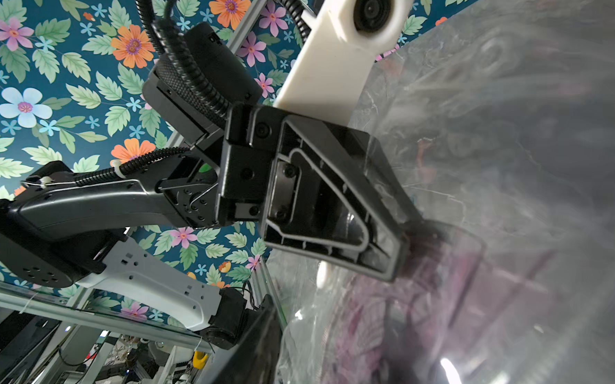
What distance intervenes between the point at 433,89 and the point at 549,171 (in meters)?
0.265

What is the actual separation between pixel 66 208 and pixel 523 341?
428 millimetres

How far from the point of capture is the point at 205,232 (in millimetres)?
787

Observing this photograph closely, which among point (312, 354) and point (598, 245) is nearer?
point (598, 245)

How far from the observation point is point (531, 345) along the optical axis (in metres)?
0.169

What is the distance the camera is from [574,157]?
192mm

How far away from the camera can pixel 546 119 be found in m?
0.225

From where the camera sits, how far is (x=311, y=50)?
0.112 metres

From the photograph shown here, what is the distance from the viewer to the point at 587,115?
19.6 centimetres

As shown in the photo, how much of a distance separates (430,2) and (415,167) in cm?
40.6

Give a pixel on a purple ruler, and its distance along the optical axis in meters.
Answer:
(498, 287), 0.203 meters

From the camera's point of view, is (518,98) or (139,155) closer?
(518,98)

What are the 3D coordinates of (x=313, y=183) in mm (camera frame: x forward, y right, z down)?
(113, 4, -4)

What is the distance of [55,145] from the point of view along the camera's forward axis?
62.4 cm

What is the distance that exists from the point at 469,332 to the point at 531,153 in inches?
7.19

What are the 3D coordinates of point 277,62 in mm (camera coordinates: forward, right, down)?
(773, -96, -405)

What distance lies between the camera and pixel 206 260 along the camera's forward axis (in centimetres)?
80.2

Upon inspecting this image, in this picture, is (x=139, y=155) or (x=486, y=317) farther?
(x=139, y=155)
